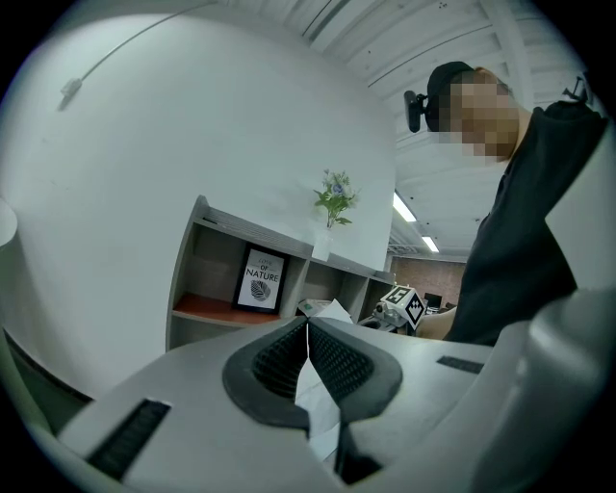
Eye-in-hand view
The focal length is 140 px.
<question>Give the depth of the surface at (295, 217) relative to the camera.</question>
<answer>The depth is 536 mm.</answer>
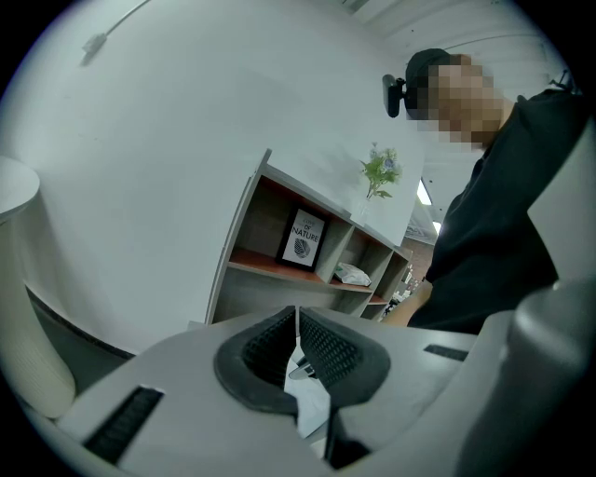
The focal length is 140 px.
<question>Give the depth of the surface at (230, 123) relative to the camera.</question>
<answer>The depth is 312 mm.</answer>
